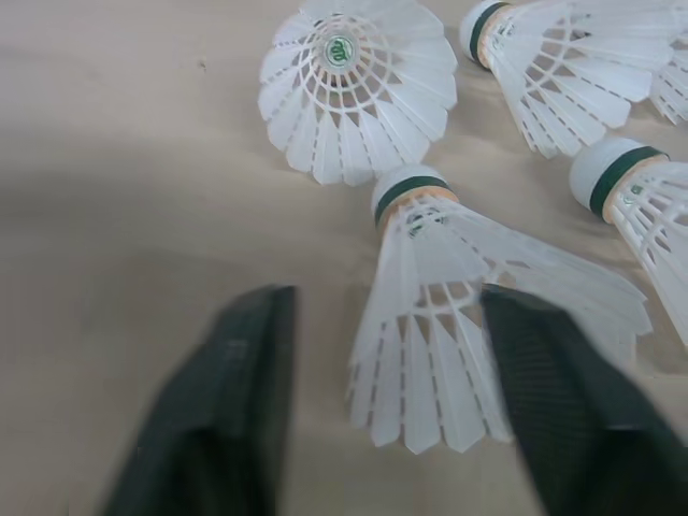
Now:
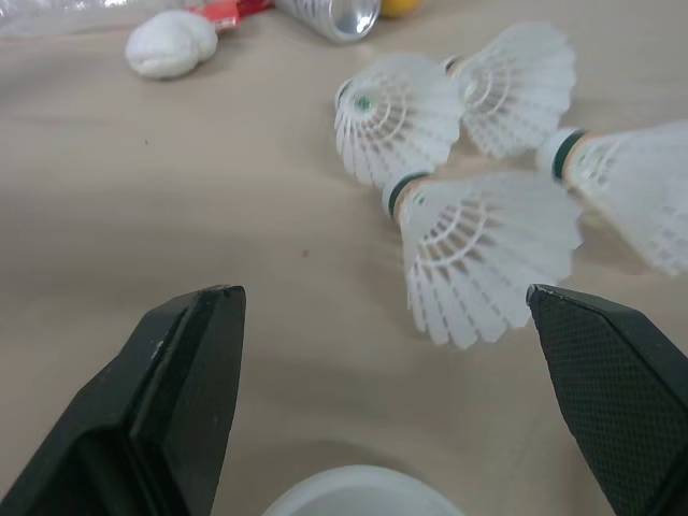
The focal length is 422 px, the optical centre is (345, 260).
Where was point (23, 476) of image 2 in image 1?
on the gripper
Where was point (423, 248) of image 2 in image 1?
moved
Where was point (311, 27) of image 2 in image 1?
out of view
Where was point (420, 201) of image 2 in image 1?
moved
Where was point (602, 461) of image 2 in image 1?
on the gripper
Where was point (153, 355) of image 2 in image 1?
on the gripper
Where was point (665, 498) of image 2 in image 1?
on the gripper
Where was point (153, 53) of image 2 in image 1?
out of view
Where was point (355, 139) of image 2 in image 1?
moved
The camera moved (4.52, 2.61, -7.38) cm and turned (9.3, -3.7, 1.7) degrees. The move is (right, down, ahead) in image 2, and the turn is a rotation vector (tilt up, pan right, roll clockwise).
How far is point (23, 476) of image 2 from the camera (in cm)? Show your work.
In image 1: it moves with the camera, so can't triangulate
Depth: about 5.3 cm
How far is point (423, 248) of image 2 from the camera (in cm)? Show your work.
In image 1: it moved, so can't triangulate
Depth: about 16.9 cm
